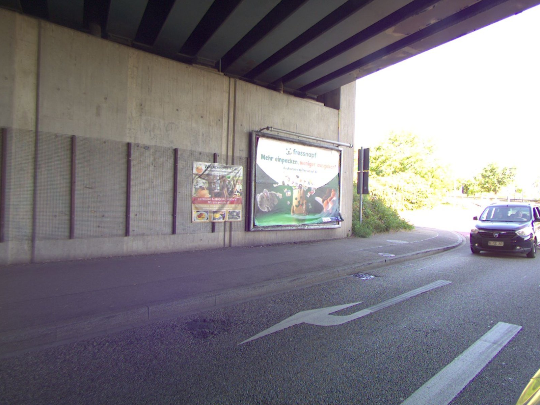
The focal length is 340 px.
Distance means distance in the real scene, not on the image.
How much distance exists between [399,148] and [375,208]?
45466 millimetres

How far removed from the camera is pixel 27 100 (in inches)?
255

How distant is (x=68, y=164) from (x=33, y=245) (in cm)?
160

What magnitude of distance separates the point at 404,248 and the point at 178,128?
7.18 m

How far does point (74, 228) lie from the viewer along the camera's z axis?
6.89m

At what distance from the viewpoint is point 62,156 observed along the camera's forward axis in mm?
6775

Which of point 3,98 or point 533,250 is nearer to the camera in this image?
point 3,98

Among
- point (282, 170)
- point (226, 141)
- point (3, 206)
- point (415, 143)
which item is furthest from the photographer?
point (415, 143)

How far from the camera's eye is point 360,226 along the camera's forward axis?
12.5 m

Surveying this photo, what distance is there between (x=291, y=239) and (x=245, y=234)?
1.69 metres

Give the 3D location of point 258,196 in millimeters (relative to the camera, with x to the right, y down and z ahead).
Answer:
(-330, -167, 9528)

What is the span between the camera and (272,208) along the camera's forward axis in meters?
9.90

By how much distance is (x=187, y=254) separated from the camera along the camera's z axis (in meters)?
7.86

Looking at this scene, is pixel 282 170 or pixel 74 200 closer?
pixel 74 200

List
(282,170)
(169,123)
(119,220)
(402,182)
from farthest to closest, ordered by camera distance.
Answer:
(402,182) → (282,170) → (169,123) → (119,220)

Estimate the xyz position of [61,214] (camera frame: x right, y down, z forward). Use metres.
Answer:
(-4.11, 0.23, 6.81)

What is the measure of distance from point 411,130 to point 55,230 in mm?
61993

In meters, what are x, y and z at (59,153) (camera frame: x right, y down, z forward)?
(-4.12, -0.92, 6.75)

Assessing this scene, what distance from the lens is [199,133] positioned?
8.55 metres

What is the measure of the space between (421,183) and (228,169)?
1852 inches

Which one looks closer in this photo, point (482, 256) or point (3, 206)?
point (3, 206)

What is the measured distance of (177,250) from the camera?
323 inches

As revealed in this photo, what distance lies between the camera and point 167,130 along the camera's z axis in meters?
8.04
